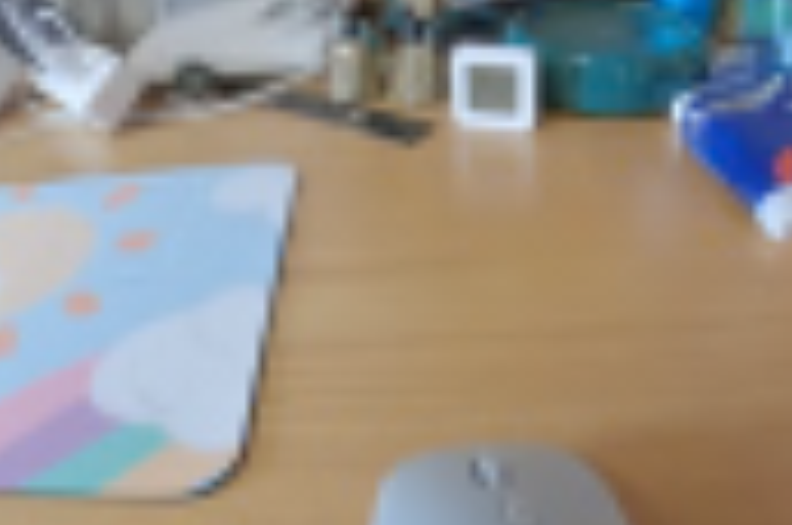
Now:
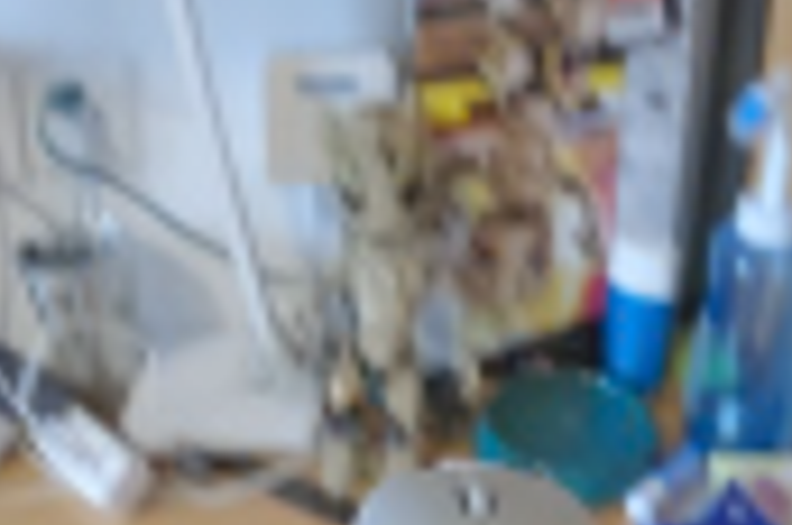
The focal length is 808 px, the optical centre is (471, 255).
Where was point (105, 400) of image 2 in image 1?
[117, 42]
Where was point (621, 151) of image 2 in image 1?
out of view
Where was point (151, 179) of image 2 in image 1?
out of view
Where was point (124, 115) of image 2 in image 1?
out of view
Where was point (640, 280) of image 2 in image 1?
out of view
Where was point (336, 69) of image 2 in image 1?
out of view
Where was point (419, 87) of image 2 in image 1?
out of view
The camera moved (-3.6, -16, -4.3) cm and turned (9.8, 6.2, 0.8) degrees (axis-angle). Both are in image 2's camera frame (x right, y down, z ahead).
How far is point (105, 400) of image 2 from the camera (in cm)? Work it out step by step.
Match in image 1: (117, 42)
Lens distortion: too large to triangulate
Depth ≈ 55.6 cm
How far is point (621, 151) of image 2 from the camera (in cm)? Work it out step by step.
Match in image 1: out of view, so can't triangulate
Depth ≈ 54.8 cm
